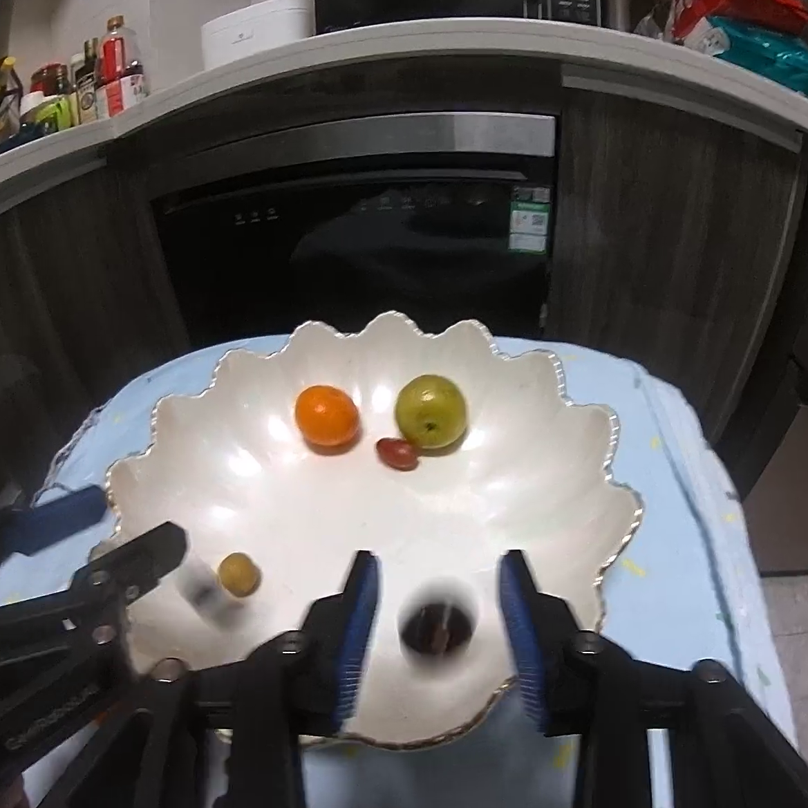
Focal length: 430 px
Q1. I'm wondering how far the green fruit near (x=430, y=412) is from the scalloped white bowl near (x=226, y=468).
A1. The distance is about 14.6cm.

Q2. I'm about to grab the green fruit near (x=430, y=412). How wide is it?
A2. Around 4.5cm across.

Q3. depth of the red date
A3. The red date sits about 27.2cm away.

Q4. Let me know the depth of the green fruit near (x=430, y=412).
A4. The camera is 26.3cm from the green fruit near (x=430, y=412).

